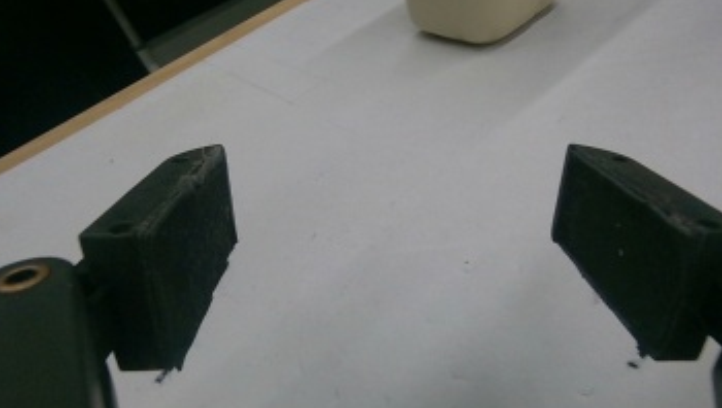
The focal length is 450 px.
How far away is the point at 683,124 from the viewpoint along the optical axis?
0.606 feet

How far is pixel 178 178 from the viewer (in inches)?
3.54

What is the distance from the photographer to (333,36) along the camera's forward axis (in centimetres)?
35.5

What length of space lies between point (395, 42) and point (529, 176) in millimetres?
171

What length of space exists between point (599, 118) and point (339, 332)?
0.151m

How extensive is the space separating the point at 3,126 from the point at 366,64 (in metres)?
1.625

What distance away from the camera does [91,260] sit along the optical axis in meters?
0.072

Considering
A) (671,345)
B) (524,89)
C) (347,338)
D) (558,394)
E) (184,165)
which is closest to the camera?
(671,345)

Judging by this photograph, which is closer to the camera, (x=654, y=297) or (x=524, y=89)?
(x=654, y=297)

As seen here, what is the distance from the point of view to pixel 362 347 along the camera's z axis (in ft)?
0.504

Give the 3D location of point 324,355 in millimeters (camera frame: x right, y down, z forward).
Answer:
(-12, 52, 155)

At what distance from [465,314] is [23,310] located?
0.123 meters

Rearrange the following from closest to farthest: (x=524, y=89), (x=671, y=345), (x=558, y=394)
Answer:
(x=671, y=345) < (x=558, y=394) < (x=524, y=89)

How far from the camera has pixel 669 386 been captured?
11.9cm

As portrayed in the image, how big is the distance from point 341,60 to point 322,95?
0.044 meters

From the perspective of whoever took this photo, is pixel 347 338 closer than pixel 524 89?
Yes

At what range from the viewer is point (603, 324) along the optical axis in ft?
0.445

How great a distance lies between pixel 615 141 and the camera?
0.620ft

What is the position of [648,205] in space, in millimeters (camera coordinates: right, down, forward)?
(51, 0, 77)

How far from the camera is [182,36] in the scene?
1559 mm

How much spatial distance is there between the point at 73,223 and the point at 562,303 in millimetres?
260

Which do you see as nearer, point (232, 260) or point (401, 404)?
point (401, 404)

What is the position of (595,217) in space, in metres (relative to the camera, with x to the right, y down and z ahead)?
(0.049, 0.003, 0.092)
